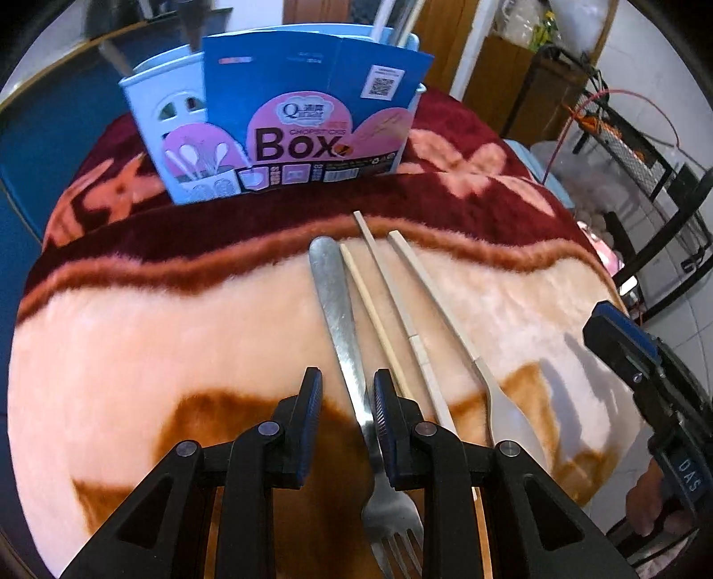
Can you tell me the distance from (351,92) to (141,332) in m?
0.174

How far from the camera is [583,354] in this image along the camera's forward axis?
145 millimetres

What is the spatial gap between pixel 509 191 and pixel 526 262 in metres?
0.092

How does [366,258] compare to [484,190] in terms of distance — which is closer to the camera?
[366,258]

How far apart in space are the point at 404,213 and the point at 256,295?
11.2 cm

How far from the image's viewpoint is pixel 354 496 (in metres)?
0.098

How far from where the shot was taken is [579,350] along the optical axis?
0.146 m

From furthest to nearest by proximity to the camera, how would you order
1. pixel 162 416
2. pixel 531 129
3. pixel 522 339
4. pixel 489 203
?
1. pixel 531 129
2. pixel 489 203
3. pixel 522 339
4. pixel 162 416

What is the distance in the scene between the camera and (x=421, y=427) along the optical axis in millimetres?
78

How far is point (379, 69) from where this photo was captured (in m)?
0.106

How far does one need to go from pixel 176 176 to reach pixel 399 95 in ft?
0.496

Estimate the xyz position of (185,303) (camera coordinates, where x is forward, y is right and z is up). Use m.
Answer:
(0.128, -0.088, 0.001)

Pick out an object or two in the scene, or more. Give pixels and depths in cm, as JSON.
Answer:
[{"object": "metal fork", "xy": [343, 329], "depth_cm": 13.3}, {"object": "light blue utensil box", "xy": [285, 106], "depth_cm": 11.6}, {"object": "fuzzy blanket", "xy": [133, 338], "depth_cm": 11.5}, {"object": "pale spoon", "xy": [450, 321], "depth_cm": 14.0}]

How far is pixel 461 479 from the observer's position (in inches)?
2.18

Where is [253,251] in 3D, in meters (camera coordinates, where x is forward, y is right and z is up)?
(0.148, -0.055, 0.030)

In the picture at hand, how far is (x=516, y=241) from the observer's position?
18.5cm

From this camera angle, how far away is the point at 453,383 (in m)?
0.127

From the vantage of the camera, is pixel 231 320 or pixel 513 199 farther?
pixel 513 199
